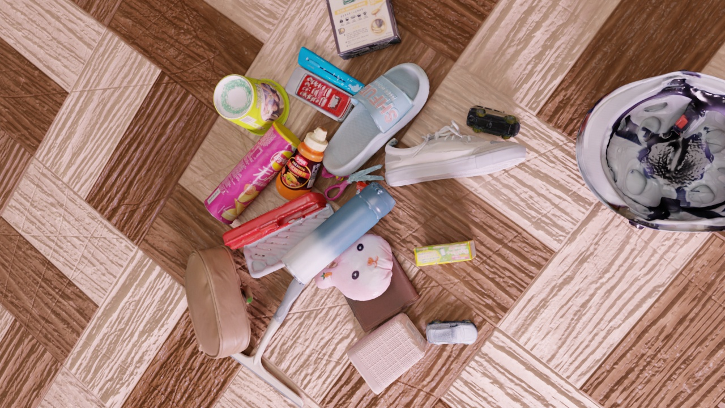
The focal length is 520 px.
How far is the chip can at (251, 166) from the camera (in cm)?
98.9
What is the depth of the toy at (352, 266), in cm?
93.3
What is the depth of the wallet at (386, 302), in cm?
95.1
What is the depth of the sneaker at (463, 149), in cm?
88.8
